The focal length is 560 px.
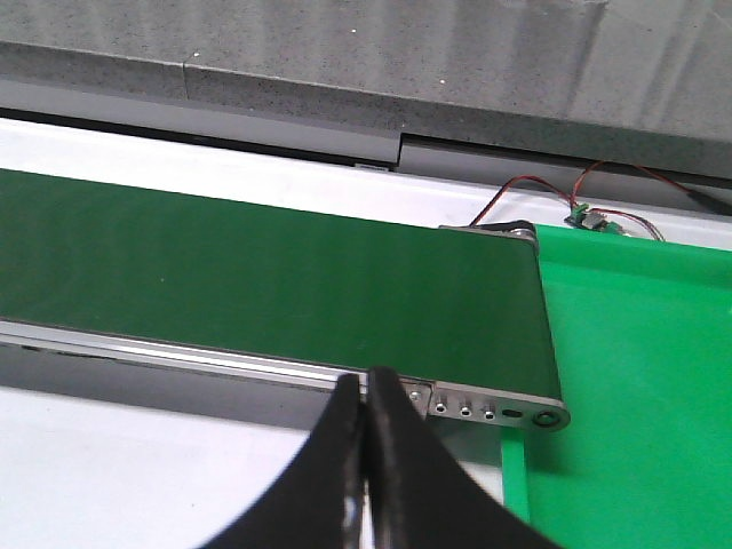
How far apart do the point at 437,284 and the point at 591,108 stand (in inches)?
10.50

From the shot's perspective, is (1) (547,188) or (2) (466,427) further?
(1) (547,188)

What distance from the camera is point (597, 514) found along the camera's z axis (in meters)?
0.343

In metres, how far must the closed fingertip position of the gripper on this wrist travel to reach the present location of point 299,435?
0.286

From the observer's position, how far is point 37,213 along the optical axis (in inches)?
16.27

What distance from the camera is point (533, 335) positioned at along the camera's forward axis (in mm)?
361

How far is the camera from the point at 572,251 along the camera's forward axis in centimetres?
49.3

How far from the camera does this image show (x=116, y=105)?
22.63 inches

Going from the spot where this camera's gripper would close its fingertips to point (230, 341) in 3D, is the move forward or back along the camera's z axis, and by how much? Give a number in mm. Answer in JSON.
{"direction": "forward", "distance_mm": 227}

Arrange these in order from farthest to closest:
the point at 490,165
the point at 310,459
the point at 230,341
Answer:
the point at 490,165, the point at 230,341, the point at 310,459

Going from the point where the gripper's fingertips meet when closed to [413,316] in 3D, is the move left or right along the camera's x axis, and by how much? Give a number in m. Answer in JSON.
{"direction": "right", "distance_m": 0.028}

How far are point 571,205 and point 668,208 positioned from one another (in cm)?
10.2

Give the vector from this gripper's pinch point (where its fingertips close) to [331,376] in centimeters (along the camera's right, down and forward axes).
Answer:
(-2.5, 3.7, 22.1)

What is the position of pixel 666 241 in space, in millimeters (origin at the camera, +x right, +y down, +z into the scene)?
(257, -18, 490)

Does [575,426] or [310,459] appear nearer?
[310,459]

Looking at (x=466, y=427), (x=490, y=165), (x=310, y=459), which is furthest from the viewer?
(x=490, y=165)

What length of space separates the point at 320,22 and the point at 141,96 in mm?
214

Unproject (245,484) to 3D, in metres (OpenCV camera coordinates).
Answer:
(-0.079, 0.140, 0.357)

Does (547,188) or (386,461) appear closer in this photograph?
(386,461)

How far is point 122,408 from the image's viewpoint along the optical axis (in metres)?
0.387

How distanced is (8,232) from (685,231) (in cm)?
57.3

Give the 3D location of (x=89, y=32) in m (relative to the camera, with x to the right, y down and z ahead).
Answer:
(-0.281, -0.230, 0.565)

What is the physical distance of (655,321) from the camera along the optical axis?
18.13 inches

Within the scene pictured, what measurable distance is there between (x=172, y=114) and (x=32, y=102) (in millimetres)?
147

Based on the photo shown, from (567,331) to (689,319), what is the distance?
105mm

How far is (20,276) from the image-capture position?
367 millimetres

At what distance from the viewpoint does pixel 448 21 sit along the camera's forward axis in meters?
0.670
